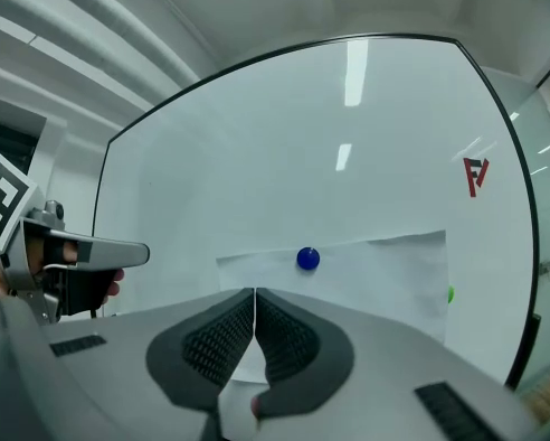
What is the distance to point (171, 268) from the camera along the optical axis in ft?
0.95

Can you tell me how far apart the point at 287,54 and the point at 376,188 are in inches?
12.85

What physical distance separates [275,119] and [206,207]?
195 mm

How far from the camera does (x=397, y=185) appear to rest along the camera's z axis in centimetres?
19.8

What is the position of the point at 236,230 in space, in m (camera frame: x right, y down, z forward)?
(-0.059, 0.015, 0.256)

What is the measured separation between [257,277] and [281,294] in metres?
0.15

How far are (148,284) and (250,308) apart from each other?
0.35 metres

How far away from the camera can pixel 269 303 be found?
89 mm

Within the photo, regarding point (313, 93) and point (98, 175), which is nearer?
point (313, 93)

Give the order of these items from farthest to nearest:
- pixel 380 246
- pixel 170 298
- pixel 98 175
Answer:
pixel 98 175 > pixel 170 298 > pixel 380 246

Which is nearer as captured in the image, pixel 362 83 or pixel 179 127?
pixel 362 83

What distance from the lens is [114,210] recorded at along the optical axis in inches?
15.11

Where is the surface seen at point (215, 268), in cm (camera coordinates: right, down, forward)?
(-9.5, 7.9, 26.0)

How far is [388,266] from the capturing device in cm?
19.3

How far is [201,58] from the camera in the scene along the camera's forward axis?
3.550ft

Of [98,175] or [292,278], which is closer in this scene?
[292,278]

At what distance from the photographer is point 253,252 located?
24.5 cm

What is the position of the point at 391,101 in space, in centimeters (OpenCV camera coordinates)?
(18.9, -17.8, 20.3)

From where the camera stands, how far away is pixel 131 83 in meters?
0.44

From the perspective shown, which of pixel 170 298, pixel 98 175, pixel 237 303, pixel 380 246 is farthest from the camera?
pixel 98 175

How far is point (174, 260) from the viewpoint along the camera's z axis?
28.8 cm

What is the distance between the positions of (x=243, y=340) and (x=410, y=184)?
0.824 ft
